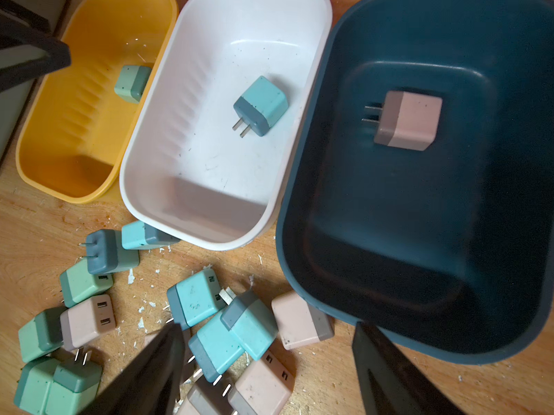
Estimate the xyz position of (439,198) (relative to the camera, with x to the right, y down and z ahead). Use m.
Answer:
(0.147, -0.008, 0.216)

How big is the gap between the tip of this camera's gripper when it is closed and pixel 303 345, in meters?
0.12

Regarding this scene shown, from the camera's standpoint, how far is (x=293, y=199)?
0.19 meters

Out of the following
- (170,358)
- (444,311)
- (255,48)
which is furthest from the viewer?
(255,48)

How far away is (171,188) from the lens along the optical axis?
0.27 metres

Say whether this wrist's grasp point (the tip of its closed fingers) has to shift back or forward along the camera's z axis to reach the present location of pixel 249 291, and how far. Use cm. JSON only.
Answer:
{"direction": "forward", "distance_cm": 13.5}

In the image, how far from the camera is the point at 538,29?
0.18 meters

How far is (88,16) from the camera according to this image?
297mm

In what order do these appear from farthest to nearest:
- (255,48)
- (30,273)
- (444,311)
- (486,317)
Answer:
1. (30,273)
2. (255,48)
3. (444,311)
4. (486,317)

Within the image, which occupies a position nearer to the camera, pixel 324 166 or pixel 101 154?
pixel 324 166

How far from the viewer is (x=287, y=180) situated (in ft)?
0.63

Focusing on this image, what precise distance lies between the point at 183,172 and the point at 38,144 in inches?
7.28

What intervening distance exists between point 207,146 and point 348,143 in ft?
0.53

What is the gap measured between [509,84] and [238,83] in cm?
26.5

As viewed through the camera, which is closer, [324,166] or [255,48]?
[324,166]

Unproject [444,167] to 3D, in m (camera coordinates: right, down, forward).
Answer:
(0.154, -0.035, 0.220)

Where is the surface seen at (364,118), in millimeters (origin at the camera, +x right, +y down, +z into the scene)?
(90, -86, 243)

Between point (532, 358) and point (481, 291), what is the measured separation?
0.06 metres

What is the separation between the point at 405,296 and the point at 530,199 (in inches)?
4.22

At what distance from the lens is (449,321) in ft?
0.60

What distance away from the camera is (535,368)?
0.19 meters

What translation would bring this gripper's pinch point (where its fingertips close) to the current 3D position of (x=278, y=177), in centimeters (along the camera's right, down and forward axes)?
(0.4, -7.1, 9.0)

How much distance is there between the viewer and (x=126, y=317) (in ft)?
0.88

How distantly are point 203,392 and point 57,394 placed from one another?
169mm

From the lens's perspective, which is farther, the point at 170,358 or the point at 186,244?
the point at 186,244

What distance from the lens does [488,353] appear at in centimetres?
14.0

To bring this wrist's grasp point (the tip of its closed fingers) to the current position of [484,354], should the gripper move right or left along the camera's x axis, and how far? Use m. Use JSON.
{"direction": "right", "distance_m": 0.122}
